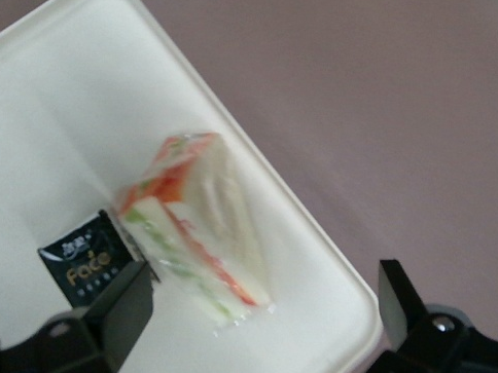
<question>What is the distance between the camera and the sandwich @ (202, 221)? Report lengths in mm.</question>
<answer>Approximately 252 millimetres.</answer>
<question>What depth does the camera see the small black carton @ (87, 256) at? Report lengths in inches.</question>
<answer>The depth is 11.0 inches.</answer>
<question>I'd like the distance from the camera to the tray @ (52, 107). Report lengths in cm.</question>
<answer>I'd estimate 31.4 centimetres.</answer>
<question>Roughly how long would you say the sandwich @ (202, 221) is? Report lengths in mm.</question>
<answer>It's about 146 millimetres long.</answer>
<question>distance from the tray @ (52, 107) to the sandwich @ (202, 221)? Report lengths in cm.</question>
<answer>Close to 16.6 centimetres.</answer>
